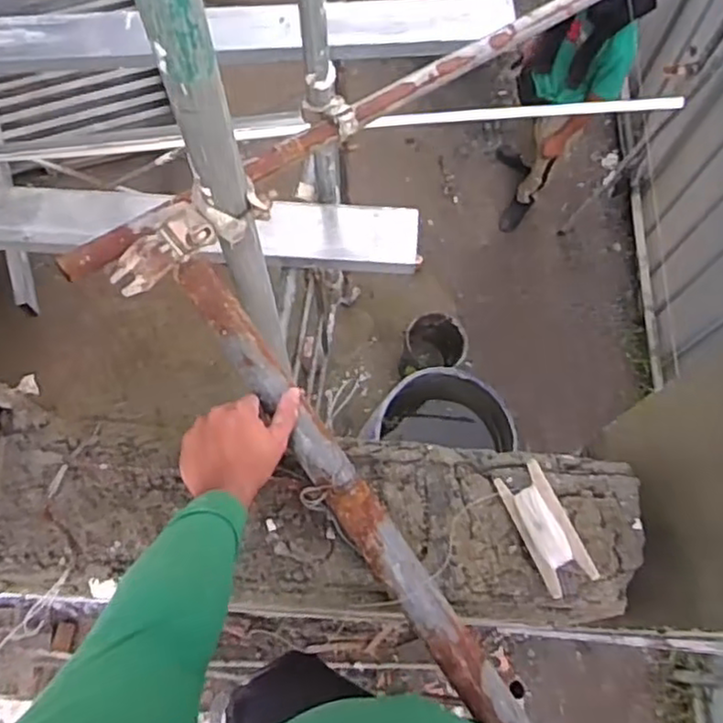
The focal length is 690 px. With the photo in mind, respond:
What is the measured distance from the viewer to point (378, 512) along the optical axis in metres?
0.759

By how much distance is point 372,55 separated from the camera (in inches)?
76.04

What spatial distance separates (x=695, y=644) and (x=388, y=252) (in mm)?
1017

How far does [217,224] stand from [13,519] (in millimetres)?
418

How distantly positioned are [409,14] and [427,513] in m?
1.461

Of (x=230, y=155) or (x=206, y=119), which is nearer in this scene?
(x=206, y=119)

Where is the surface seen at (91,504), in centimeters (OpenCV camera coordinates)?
(-31.2, 16.6, 79.7)

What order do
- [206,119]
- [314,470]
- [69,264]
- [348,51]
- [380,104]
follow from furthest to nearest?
[348,51], [380,104], [69,264], [314,470], [206,119]

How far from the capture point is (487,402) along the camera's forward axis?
2553mm

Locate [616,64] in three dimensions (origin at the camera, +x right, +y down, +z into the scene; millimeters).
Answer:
(946, -1103, 2557)

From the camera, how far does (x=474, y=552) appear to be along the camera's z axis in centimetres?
79.9

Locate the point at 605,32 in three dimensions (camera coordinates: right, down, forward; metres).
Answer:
(0.887, -1.196, 2.504)

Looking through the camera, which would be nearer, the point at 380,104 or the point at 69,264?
the point at 69,264

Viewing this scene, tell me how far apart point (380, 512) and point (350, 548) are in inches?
2.50

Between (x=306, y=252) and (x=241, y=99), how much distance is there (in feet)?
2.506

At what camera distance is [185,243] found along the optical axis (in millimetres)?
760

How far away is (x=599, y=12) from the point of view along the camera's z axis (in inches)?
97.09

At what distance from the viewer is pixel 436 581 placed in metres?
0.776

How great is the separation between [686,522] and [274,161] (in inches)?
36.08

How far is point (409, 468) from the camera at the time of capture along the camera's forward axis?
82.3 centimetres

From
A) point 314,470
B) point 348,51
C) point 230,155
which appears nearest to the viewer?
point 230,155

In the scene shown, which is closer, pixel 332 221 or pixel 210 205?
pixel 210 205

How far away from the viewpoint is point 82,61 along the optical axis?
1872 millimetres
